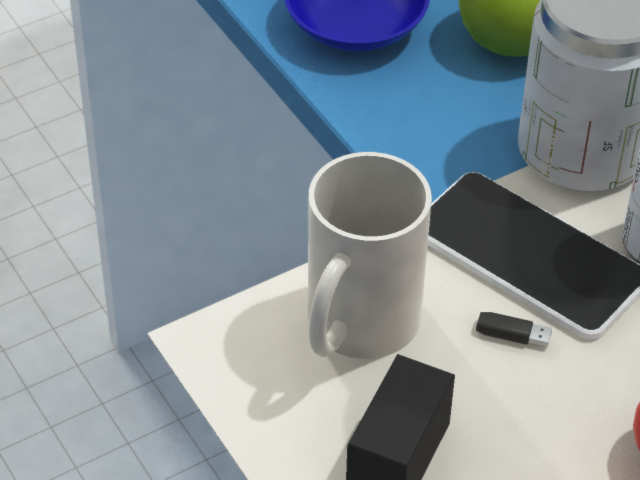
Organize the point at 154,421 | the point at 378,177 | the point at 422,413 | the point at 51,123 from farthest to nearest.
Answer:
the point at 51,123, the point at 154,421, the point at 378,177, the point at 422,413

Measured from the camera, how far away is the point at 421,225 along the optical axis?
0.986 m

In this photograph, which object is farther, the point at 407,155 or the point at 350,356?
the point at 407,155

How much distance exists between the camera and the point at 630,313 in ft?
3.533

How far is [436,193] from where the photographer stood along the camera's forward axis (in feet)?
3.756

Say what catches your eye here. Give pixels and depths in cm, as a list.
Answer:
- mug (366,267): 99.0 cm
- plug (513,329): 105.5 cm

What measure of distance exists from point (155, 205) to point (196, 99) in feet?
0.431

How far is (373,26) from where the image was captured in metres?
1.250

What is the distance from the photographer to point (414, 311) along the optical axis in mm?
1041

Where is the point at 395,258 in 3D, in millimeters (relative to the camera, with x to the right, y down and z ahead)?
(42, 10, 989)

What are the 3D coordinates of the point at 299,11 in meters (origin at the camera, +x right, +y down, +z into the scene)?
(-0.014, -0.161, 1.245)

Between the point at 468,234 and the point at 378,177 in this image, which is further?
the point at 468,234

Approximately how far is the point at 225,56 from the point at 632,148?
0.644 meters

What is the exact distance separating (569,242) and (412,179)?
0.464 ft

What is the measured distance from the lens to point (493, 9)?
1188mm

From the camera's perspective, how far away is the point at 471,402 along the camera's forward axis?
1030mm

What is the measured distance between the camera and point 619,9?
106.9 centimetres

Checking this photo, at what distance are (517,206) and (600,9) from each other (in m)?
0.138
